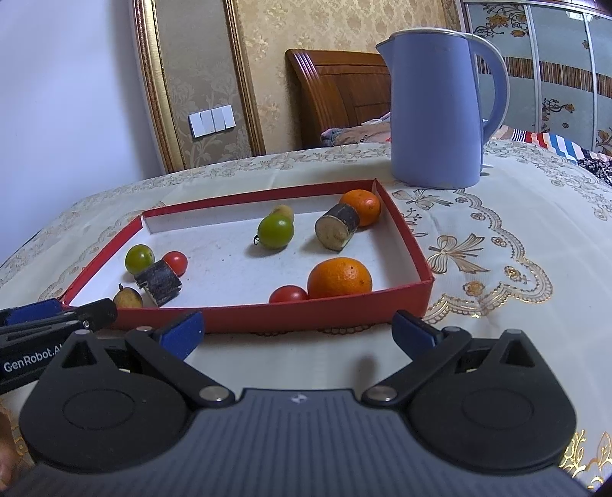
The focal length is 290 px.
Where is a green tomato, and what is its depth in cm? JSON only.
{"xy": [275, 232], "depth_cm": 27.3}
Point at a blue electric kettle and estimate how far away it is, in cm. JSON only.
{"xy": [438, 132], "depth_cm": 33.8}
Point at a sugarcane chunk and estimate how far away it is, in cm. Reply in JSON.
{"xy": [158, 280], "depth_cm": 22.4}
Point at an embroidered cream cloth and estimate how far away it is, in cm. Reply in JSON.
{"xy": [517, 247], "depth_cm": 22.3}
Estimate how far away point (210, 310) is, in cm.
17.8
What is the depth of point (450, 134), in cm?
33.3
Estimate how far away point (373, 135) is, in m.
1.063
